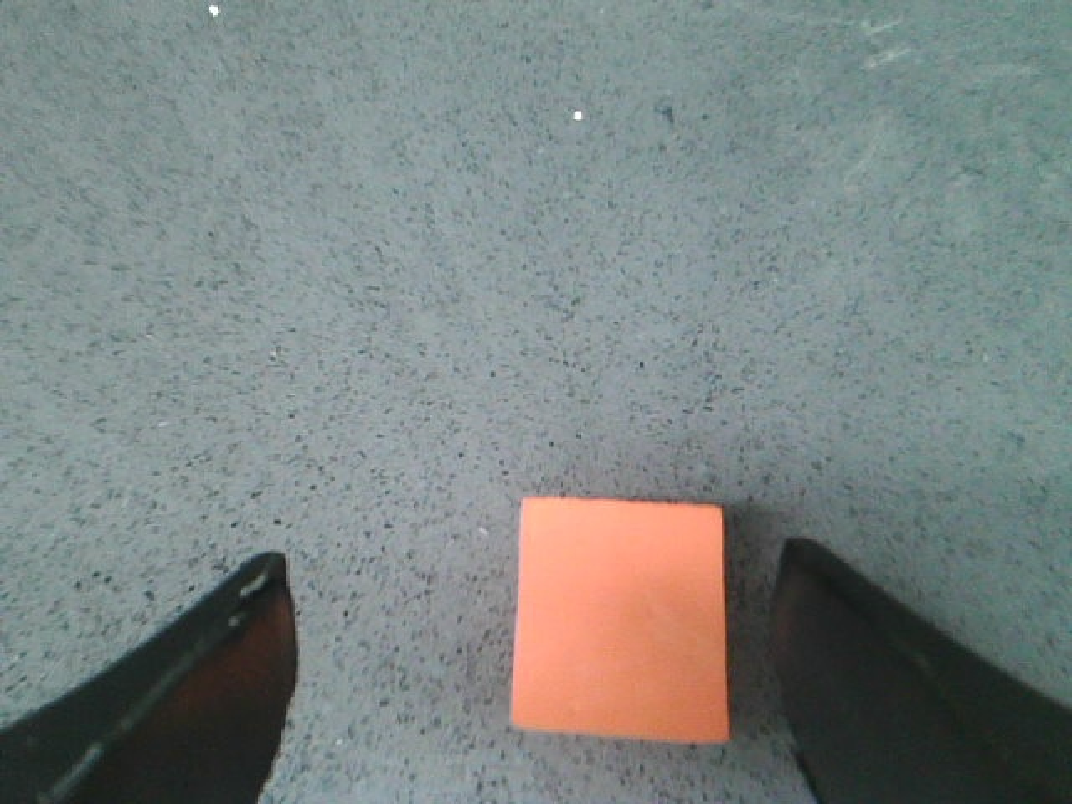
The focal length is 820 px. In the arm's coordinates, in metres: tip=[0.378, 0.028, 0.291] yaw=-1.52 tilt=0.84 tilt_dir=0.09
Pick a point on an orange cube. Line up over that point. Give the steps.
Orange cube: at (620, 640)
Spot straight below the gripper: (568, 705)
Offset right in the image: about 0.015 m
Offset up in the image: about 0.016 m
Image right, in the arm's axes = (cos(yaw), sin(yaw)) = (cos(-1.52), sin(-1.52)) = (0.051, -0.999)
Image up, in the arm's axes = (-sin(yaw), cos(yaw)) = (0.999, 0.051)
Move = offset right * image right + offset up * image up = 0.015 * (0.051, -0.999) + 0.016 * (0.999, 0.051) = (0.017, -0.014) m
Goal = tip + move = (0.378, 0.028) + (0.017, -0.014) = (0.395, 0.014) m
Distance to move = sqrt(0.017^2 + (-0.014)^2) = 0.022 m
Lined up to begin with (within 0.02 m)? 0.022 >= 0.02, so no
